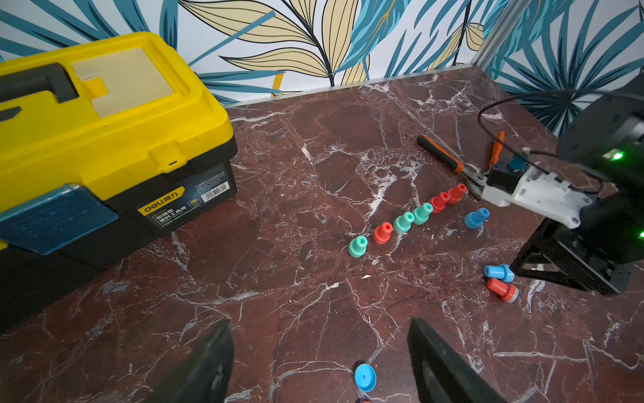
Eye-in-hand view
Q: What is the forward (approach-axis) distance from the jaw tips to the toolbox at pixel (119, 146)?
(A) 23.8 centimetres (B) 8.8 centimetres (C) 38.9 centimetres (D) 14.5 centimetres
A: D
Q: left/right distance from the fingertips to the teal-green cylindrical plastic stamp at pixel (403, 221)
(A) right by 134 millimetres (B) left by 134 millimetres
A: A
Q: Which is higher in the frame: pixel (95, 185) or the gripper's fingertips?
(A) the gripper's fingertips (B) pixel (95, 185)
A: B
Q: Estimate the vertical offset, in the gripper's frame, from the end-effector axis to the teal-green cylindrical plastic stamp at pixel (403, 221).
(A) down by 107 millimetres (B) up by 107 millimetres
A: A
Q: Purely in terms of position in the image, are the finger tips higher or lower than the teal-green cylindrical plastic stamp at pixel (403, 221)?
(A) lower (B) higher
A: A
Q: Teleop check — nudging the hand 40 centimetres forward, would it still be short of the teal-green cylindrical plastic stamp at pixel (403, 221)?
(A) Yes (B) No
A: B
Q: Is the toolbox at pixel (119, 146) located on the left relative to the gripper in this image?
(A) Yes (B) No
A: A
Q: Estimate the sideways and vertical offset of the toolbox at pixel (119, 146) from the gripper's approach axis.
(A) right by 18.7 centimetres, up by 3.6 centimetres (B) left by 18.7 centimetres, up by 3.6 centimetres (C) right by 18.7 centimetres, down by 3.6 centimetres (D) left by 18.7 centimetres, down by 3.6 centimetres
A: B
